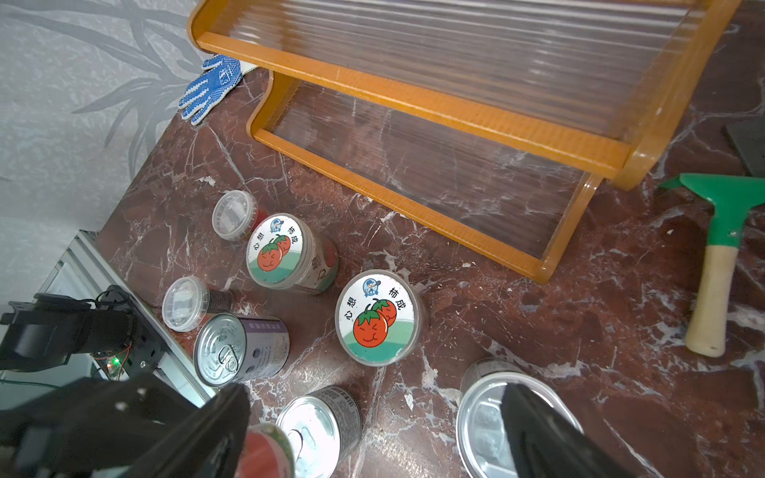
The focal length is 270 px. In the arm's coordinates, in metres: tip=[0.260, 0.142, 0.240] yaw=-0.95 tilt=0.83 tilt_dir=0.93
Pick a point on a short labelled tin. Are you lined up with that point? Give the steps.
Short labelled tin: at (243, 345)
Spot straight below the gripper: (440, 354)
Gap right in the picture ≈ -0.205 m
Gap up in the picture ≈ 0.007 m
Picture right, in the arm's axes = (cos(yaw), sin(yaw)) = (cos(-0.95), sin(-0.95)) = (0.582, -0.813)
Picture up, in the arm's axes = (-sin(yaw), cos(yaw)) = (0.813, 0.582)
Move = gap right × picture right + gap up × picture up = -0.205 × (0.582, -0.813) + 0.007 × (0.813, 0.582) = (-0.114, 0.171) m
New position = tip + move = (0.260, 0.142) + (-0.114, 0.171) = (0.146, 0.313) m
Distance to move = √((-0.114)² + 0.171²) = 0.206 m
Lined up (within 0.02 m)? 0.206 ≥ 0.02, so no
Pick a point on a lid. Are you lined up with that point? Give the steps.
Lid: at (187, 297)
Spot straight below the gripper: (440, 354)
Gap right in the picture ≈ -0.332 m
Gap up in the picture ≈ 0.062 m
Picture right, in the arm's axes = (cos(yaw), sin(yaw)) = (cos(-0.95), sin(-0.95)) = (0.582, -0.813)
Picture up, in the arm's axes = (-sin(yaw), cos(yaw)) = (0.813, 0.582)
Move = gap right × picture right + gap up × picture up = -0.332 × (0.582, -0.813) + 0.062 × (0.813, 0.582) = (-0.143, 0.306) m
New position = tip + move = (0.260, 0.142) + (-0.143, 0.306) = (0.117, 0.448) m
Distance to move = √((-0.143)² + 0.306²) = 0.338 m
Lined up (within 0.02 m)? 0.338 ≥ 0.02, so no
